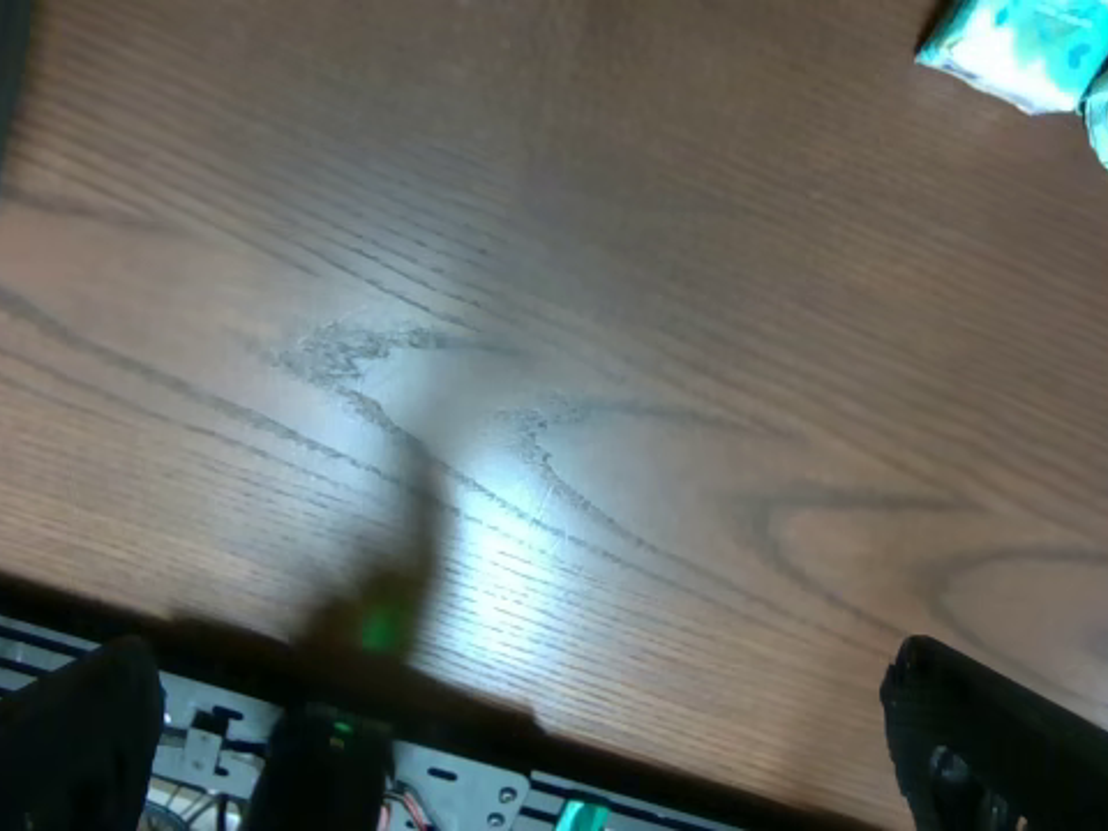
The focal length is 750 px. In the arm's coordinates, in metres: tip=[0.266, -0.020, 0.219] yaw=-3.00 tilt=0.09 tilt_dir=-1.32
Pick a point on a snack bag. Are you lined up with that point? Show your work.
Snack bag: pixel (1026, 47)
Where the gripper would land: (520, 297)
Gap right in the image ≈ 0.164 m
Gap up in the image ≈ 0.094 m
Image right, in the arm's axes = (cos(yaw), sin(yaw)) = (cos(-3.00), sin(-3.00)) = (-0.990, -0.141)
Image up, in the arm's axes = (-sin(yaw), cos(yaw)) = (0.141, -0.990)
Move = gap right × image right + gap up × image up = 0.164 × (-0.990, -0.141) + 0.094 × (0.141, -0.990) = (-0.149, -0.116) m
Goal = tip + move = (0.266, -0.020) + (-0.149, -0.116) = (0.117, -0.136) m
Length of the move = √((-0.149)² + (-0.116)²) = 0.189 m
Lined up (within 0.02 m)? 0.189 ≥ 0.02, so no
